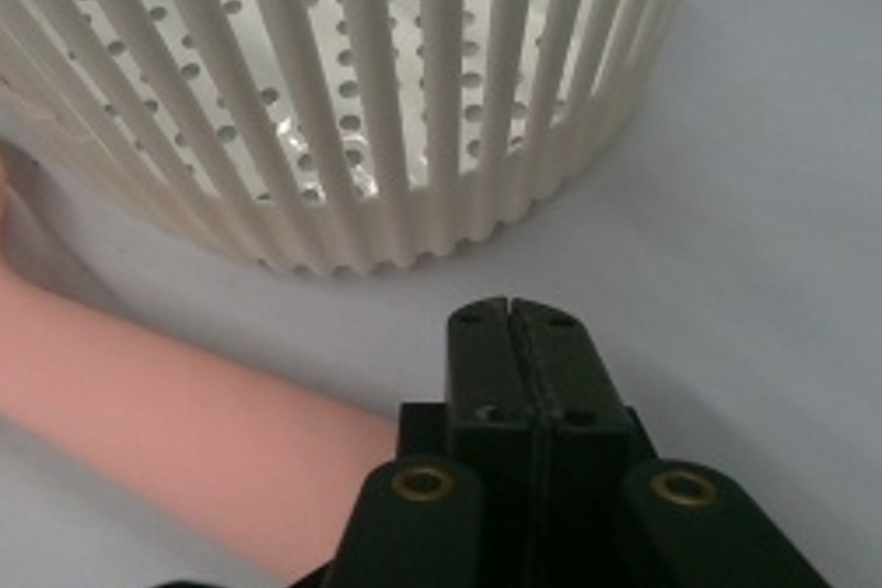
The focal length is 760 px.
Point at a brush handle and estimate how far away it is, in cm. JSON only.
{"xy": [225, 442], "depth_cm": 11.0}
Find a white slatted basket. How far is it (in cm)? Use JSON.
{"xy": [369, 57], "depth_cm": 8.5}
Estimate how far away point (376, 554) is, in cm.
6.0
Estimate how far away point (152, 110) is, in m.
0.10
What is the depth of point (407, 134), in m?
0.10
